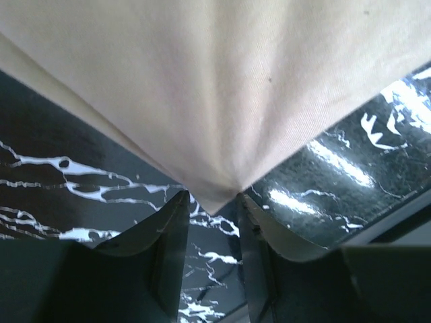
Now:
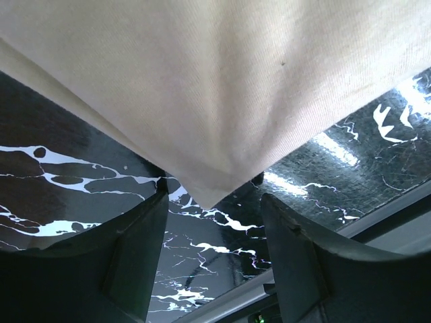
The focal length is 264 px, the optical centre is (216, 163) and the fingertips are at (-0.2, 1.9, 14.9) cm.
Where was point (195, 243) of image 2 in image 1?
[203, 253]
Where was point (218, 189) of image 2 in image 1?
[221, 196]
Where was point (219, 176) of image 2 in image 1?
[221, 183]
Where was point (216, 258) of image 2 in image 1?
[232, 271]
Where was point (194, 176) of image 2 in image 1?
[199, 183]
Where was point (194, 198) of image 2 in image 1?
[201, 205]
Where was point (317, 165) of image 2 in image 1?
[314, 173]
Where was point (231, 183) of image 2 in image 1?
[232, 190]
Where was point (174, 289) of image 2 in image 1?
[185, 302]
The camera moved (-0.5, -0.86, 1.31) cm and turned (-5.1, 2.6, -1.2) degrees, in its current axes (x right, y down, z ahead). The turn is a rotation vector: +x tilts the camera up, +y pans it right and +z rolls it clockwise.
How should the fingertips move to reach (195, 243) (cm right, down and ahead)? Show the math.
In image 1: (203, 253)
Lens distortion: small
Without the rotation = (203, 253) rotated by (5.1, -2.6, 1.2) degrees = (190, 227)
Disparity in y = 227 - 243 = -16 px
Pixels from centre = 227 - 163 = 64 px
Depth = (focal length * move down - pixels from centre * move ahead) / disparity = (264 * (-0.86) - 64 * 1.31) / (-16) = (-227.04 - 83.84) / (-16) = -310.88 / (-16) = 19.4 cm
Right of the camera = (x - centre x) * depth / focal length = (195 - 216) * 19.4 / 264 = -1.5 cm
Down from the camera = (y - centre y) * depth / focal length = (243 - 163) * 19.4 / 264 = 5.9 cm
Offset = (right, down, depth) - fingertips = (-1.5, 5.9, 19.4) - (-0.2, 1.9, 14.9) = (-1.3, 4.0, 4.5) cm
Between the fingers? no
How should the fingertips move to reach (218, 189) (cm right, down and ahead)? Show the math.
In image 1: (221, 196)
Lens distortion: small
Without the rotation = (221, 196) rotated by (5.1, -2.6, 1.2) degrees = (209, 172)
Disparity in y = 172 - 189 = -17 px
Pixels from centre = 172 - 163 = 9 px
Depth = (focal length * move down - pixels from centre * move ahead) / disparity = (264 * (-0.86) - 9 * 1.31) / (-17) = (-227.04 - 11.79) / (-17) = -238.83 / (-17) = 14.0 cm
Right of the camera = (x - centre x) * depth / focal length = (218 - 216) * 14.0 / 264 = 0.1 cm
Down from the camera = (y - centre y) * depth / focal length = (189 - 163) * 14.0 / 264 = 1.4 cm
Offset = (right, down, depth) - fingertips = (0.1, 1.4, 14.0) - (-0.2, 1.9, 14.9) = (0.3, -0.5, -0.9) cm
Between the fingers? yes
